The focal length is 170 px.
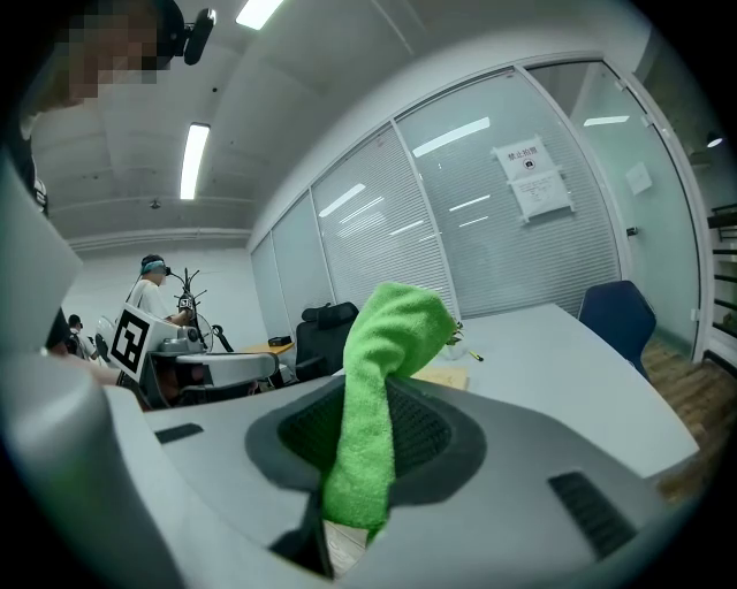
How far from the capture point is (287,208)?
2013 millimetres

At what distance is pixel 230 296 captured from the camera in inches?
106.06

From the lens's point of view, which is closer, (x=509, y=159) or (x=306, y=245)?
(x=509, y=159)

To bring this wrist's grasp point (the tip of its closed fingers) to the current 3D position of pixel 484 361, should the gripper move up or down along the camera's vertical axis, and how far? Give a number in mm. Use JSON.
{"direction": "down", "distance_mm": 180}

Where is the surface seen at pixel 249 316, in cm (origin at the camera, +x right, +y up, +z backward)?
(-223.0, -47.1, -288.2)

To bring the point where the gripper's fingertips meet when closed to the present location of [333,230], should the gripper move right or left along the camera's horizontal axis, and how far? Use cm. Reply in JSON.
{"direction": "left", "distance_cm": 33.0}

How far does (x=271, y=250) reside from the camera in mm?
2454

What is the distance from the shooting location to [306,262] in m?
1.932

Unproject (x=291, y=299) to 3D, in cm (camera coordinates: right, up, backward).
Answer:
(-103.4, -10.6, -224.7)

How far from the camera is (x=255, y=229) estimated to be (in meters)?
2.743

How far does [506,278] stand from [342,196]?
1.466 meters

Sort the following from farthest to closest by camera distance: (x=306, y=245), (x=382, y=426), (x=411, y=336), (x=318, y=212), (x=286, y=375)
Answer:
(x=286, y=375), (x=306, y=245), (x=318, y=212), (x=411, y=336), (x=382, y=426)

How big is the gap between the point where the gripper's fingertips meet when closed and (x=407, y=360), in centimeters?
3.5

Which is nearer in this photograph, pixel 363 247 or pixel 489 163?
pixel 489 163

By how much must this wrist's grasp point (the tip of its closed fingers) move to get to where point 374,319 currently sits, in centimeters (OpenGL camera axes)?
(1.2, 3.4, -1.4)

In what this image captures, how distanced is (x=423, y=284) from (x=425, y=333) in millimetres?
1118

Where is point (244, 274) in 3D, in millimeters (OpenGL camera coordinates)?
(-2392, 340, -2955)

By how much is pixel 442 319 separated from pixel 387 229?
4.145 feet

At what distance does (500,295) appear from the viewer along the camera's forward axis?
2.960ft

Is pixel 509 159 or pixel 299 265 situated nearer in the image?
pixel 509 159

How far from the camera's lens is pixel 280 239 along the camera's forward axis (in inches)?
88.62

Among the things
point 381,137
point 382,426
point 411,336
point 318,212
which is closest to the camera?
point 382,426

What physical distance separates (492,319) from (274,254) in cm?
270.1

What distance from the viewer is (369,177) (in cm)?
129.6

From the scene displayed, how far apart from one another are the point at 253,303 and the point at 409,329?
11.956 feet

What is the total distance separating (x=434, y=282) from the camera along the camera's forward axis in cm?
112.8

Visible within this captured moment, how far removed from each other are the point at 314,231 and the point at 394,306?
1.871 m
